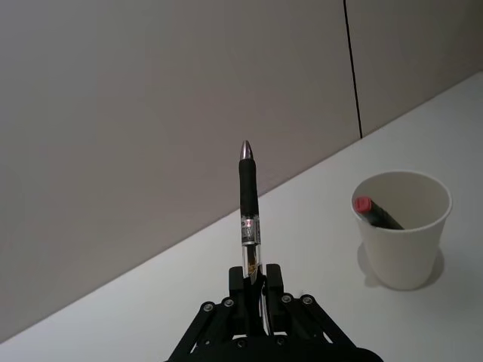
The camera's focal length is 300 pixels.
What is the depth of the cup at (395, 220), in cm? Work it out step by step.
Actual size: about 12.1 cm
Opposite edges: (378, 277), (411, 171)
Size in pixels = sqrt((411 - 378)^2 + (277 - 171)^2) = 111 px
Depth = focal length * actual size / size in pixels = 300 * 12.1 / 111 = 32.7 cm
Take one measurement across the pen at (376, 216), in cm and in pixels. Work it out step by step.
Actual size: about 1.6 cm
Opposite edges: (371, 223), (383, 209)
Size in pixels = sqrt((383 - 371)^2 + (223 - 209)^2) = 18 px
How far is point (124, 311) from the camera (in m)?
0.41
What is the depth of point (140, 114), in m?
0.41
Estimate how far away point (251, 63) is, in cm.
43.6
